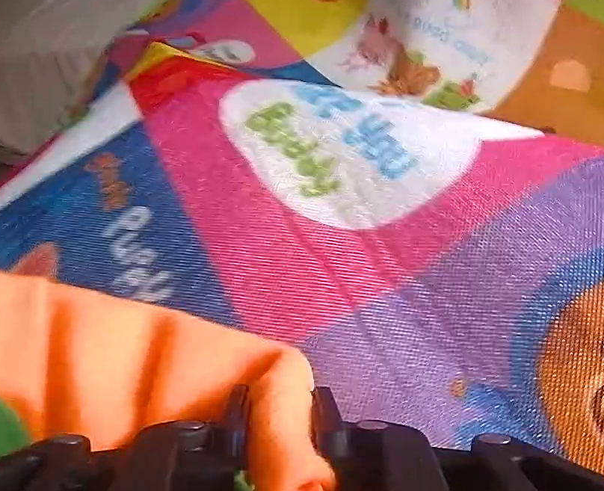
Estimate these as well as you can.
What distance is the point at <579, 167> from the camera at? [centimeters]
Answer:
20.1
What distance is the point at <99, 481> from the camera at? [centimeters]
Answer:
8.0
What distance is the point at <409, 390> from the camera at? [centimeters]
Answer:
16.9
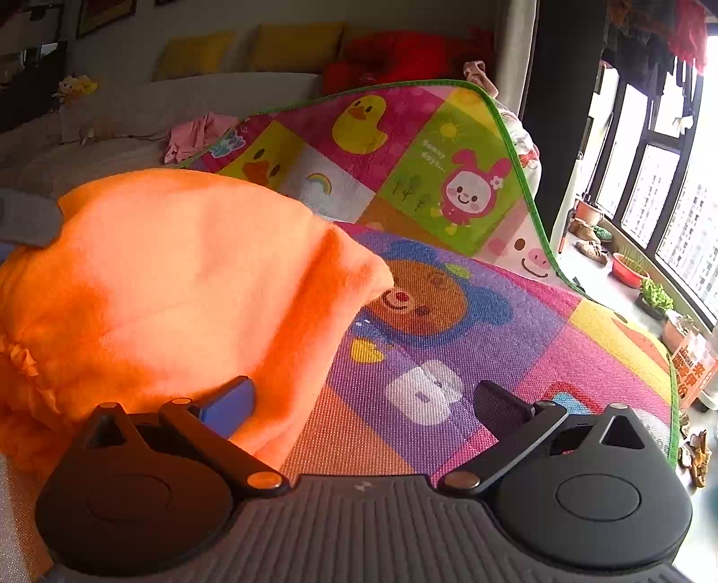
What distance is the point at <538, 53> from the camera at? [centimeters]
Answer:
65.9
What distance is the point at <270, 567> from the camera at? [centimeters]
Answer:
3.5
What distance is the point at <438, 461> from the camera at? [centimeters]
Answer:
14.4
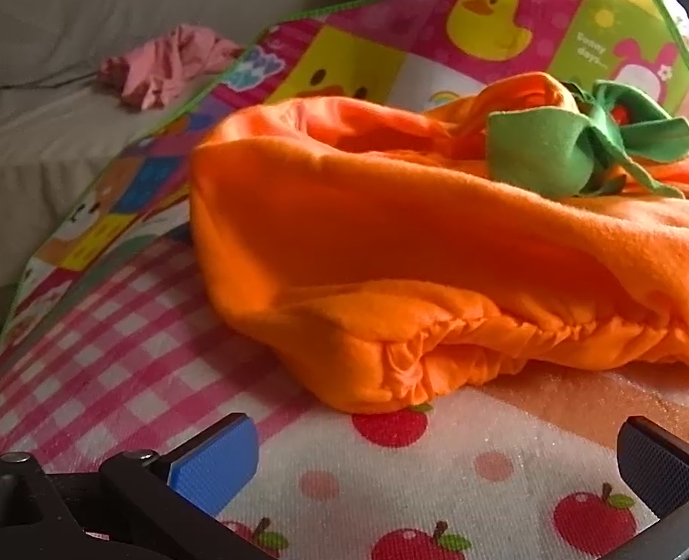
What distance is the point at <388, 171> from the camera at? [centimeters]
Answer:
22.8
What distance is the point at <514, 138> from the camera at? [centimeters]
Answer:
28.8
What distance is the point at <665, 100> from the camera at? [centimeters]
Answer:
62.9
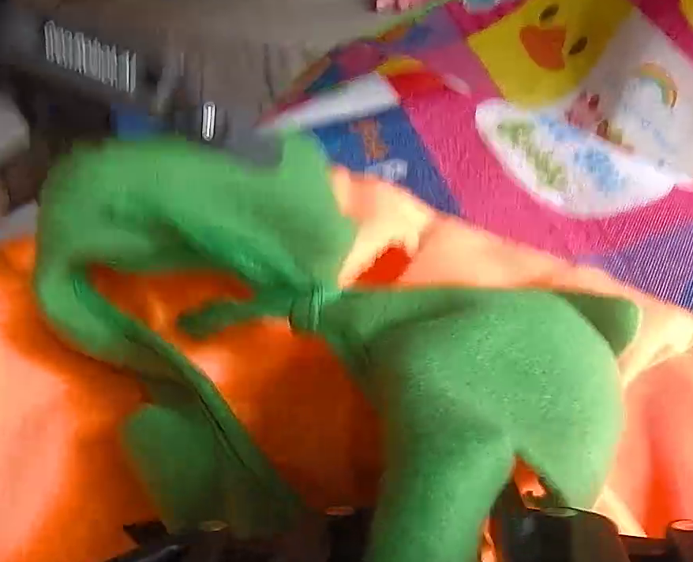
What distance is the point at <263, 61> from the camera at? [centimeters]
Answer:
95.1
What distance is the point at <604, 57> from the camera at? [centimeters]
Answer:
55.2
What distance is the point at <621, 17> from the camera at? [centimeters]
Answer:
53.2
